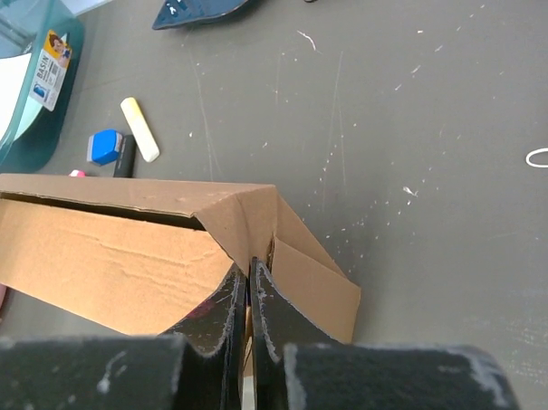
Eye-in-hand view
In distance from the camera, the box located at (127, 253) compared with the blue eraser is closer.
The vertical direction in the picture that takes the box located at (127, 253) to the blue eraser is up.
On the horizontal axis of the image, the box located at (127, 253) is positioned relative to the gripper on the left.
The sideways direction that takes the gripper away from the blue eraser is right.
